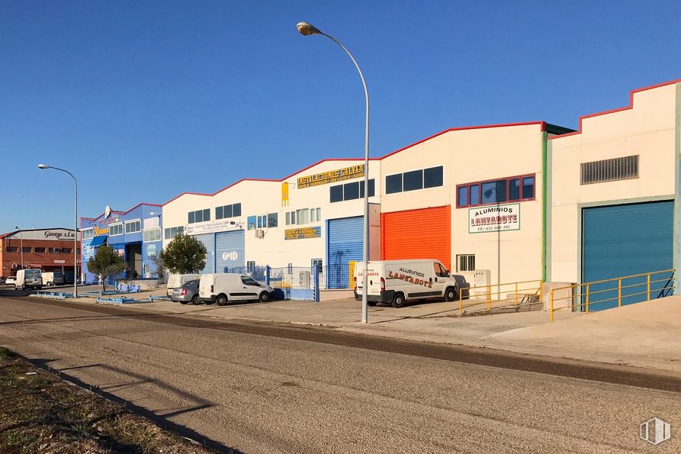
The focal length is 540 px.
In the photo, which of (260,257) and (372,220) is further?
(260,257)

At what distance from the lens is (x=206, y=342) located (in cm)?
1403

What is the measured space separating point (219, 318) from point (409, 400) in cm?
1743

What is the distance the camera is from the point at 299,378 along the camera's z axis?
9.17 m

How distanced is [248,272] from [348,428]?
41594 millimetres

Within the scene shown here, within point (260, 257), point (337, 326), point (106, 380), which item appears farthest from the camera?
point (260, 257)

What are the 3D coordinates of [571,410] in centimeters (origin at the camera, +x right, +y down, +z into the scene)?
(297, 236, 699)

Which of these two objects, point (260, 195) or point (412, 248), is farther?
point (260, 195)

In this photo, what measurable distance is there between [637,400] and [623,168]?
59.6ft

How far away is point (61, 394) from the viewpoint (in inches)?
302

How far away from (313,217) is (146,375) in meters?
32.4

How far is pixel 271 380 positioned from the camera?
29.8 ft

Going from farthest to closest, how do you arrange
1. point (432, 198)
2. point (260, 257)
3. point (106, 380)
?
point (260, 257), point (432, 198), point (106, 380)

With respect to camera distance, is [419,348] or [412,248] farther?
[412,248]

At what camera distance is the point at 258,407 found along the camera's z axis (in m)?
7.26

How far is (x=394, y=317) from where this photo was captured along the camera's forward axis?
69.5 feet

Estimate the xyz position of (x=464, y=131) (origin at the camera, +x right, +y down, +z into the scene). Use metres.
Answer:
(6.87, -5.30, 30.22)

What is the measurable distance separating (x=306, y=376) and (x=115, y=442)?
426 cm

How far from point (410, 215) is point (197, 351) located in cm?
2316

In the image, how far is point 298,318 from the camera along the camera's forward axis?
2238 cm

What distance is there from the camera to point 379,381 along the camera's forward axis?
352 inches

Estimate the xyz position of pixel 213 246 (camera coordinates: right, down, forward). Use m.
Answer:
(-12.53, 1.88, 53.44)

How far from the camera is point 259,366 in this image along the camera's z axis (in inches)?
409
